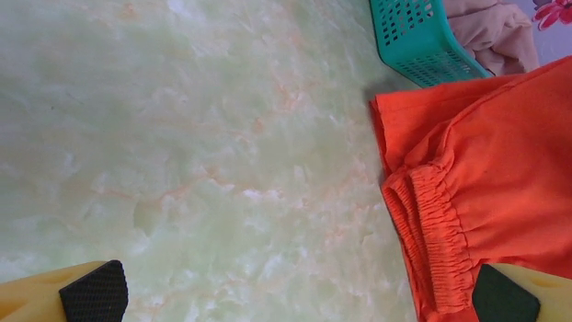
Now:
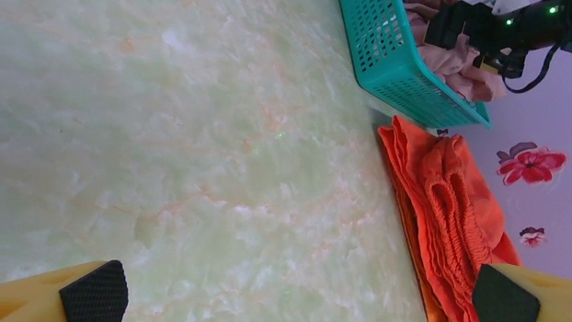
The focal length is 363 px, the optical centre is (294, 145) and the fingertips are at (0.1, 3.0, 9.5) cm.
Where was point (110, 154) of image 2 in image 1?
[108, 133]
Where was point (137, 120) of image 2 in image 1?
[138, 96]
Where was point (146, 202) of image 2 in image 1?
[147, 186]
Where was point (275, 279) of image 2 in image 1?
[285, 267]
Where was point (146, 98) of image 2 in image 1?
[149, 72]
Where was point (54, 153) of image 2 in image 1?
[45, 132]
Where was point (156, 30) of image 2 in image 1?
out of view
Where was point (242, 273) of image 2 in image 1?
[249, 262]
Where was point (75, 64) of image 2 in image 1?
[70, 33]
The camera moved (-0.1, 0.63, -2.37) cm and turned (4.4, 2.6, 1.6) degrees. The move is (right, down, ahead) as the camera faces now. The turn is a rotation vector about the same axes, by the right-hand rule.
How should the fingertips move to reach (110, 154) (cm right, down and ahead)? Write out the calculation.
In image 1: (108, 133)
Lens distortion: small
Corrected for the turn = (108, 133) rotated by (-4.4, -2.6, -1.6) degrees = (87, 167)
Disparity in x = 87 - 110 = -23 px
Pixels from centre = 87 - 294 = -207 px
Depth = (focal length × move right - pixels from centre × move ahead) / disparity = (363 × (-0.1) - (-207) × (-2.37)) / (-23) = (-36.3 - 490.59) / (-23) = -526.89 / (-23) = 22.9 cm
Right of the camera = (x - centre x) × depth / focal length = (110 - 294) × 22.9 / 363 = -11.6 cm
Down from the camera = (y - centre y) × depth / focal length = (154 - 145) × 22.9 / 363 = 0.6 cm
Offset = (right, down, depth) - fingertips = (-11.6, 0.6, 22.9) - (0.1, 3.0, 9.5) = (-11.7, -2.4, 13.4) cm
Between the fingers? no
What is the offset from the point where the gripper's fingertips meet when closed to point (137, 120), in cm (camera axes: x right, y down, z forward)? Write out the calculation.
In image 1: (138, 96)
Lens distortion: small
Corrected for the turn = (138, 96) rotated by (-4.4, -2.6, -1.6) degrees = (118, 128)
Disparity in x = 118 - 137 = -19 px
Pixels from centre = 118 - 294 = -176 px
Depth = (focal length × move right - pixels from centre × move ahead) / disparity = (363 × (-0.1) - (-176) × (-2.37)) / (-19) = (-36.3 - 417.12) / (-19) = -453.42 / (-19) = 23.9 cm
Right of the camera = (x - centre x) × depth / focal length = (137 - 294) × 23.9 / 363 = -10.3 cm
Down from the camera = (y - centre y) × depth / focal length = (120 - 145) × 23.9 / 363 = -1.6 cm
Offset = (right, down, depth) - fingertips = (-10.3, -1.6, 23.9) - (0.1, 3.0, 9.5) = (-10.4, -4.6, 14.4) cm
Between the fingers? no
